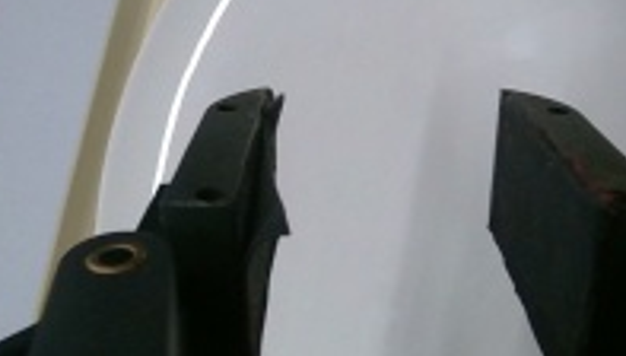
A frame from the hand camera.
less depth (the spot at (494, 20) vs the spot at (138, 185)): The spot at (494, 20)
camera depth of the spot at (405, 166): 185 mm
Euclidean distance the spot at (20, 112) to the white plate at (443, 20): 272 mm
